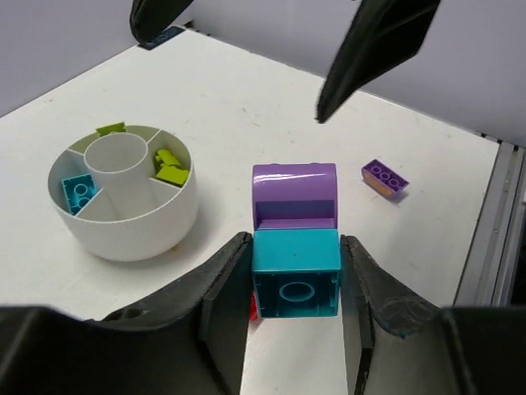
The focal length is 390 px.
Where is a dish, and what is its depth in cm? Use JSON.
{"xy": [130, 232], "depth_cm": 39.2}
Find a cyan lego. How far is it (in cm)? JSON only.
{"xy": [294, 281], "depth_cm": 13.9}
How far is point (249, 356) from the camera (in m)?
0.40
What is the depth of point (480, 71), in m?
0.67
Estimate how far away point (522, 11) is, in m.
0.58
